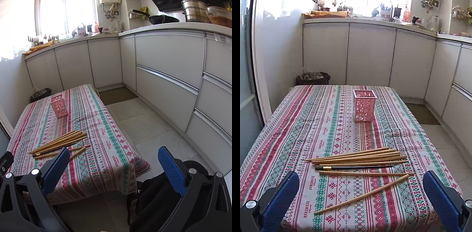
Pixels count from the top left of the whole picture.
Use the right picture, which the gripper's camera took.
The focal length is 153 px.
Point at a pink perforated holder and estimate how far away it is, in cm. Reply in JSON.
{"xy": [364, 105], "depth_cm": 52.5}
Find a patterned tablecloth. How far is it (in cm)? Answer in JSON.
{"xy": [302, 142], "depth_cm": 44.2}
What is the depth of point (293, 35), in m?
0.870
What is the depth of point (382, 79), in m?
1.340
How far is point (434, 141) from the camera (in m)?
1.026
